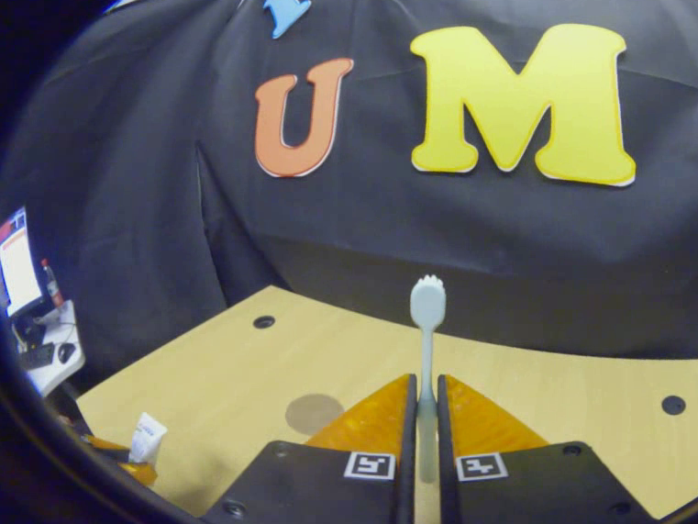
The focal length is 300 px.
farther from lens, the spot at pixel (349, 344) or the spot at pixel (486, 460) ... the spot at pixel (349, 344)
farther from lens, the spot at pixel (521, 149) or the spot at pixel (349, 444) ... the spot at pixel (521, 149)
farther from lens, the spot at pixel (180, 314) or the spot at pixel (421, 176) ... the spot at pixel (180, 314)
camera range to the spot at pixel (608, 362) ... 33.5 cm
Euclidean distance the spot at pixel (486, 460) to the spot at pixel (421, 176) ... 49.2 cm
